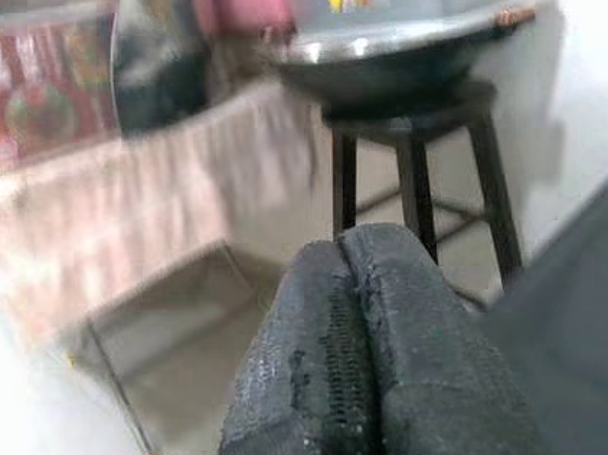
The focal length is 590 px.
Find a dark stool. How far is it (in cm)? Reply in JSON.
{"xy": [453, 107], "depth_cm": 79.6}
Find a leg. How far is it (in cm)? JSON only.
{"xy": [411, 150], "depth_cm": 79.8}
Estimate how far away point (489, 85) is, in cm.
84.2
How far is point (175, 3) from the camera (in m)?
0.902
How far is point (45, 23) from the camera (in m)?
0.768
